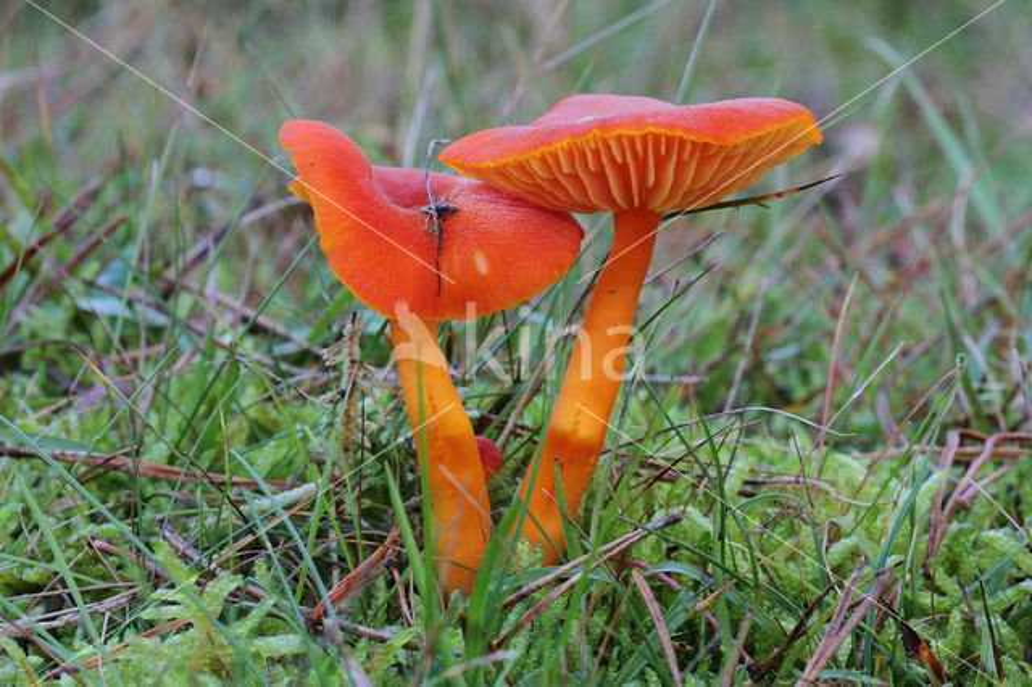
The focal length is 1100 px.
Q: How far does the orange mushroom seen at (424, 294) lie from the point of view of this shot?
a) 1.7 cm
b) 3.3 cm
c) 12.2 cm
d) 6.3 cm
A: c) 12.2 cm
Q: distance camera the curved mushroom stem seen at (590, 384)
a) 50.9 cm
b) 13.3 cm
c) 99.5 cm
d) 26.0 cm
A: b) 13.3 cm
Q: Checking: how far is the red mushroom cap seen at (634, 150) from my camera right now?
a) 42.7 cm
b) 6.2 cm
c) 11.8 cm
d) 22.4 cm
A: c) 11.8 cm
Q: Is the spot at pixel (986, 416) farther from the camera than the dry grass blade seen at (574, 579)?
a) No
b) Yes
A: b) Yes
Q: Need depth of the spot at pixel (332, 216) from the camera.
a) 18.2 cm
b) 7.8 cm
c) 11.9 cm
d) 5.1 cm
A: c) 11.9 cm
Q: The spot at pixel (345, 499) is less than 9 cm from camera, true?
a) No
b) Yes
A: a) No
